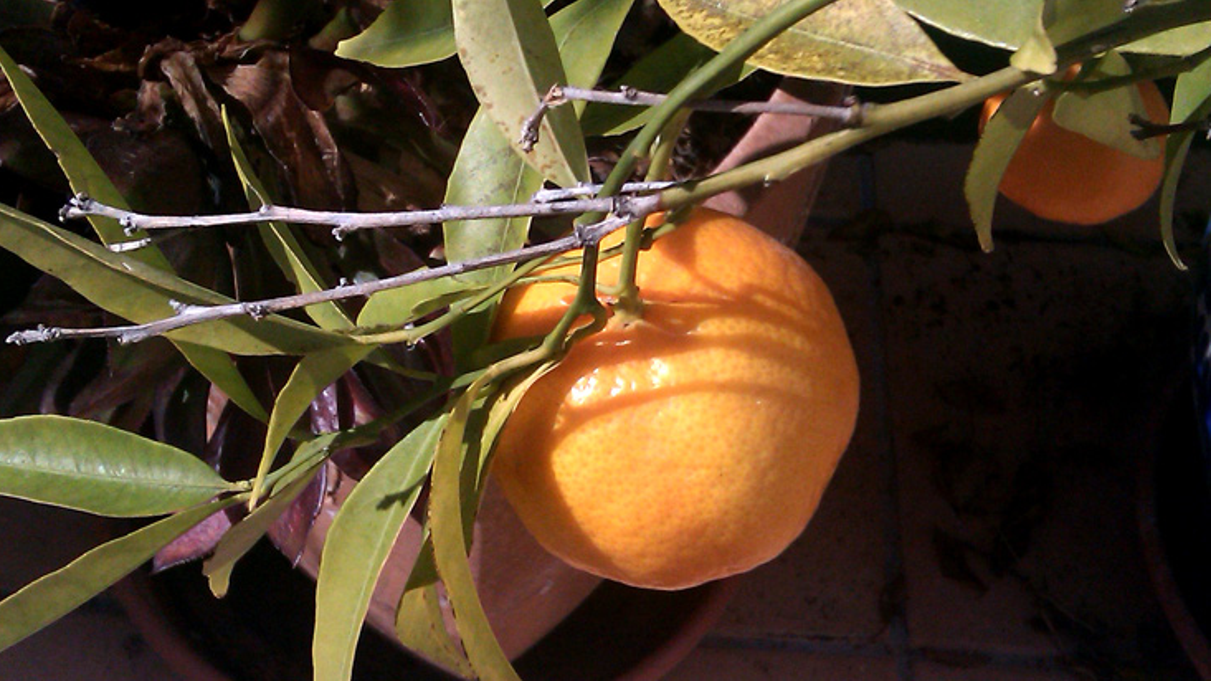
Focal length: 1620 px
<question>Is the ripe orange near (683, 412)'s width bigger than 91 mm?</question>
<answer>no</answer>
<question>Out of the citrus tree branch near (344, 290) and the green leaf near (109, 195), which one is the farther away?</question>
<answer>the green leaf</answer>
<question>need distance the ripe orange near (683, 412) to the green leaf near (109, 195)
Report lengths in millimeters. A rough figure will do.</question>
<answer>approx. 118 mm</answer>
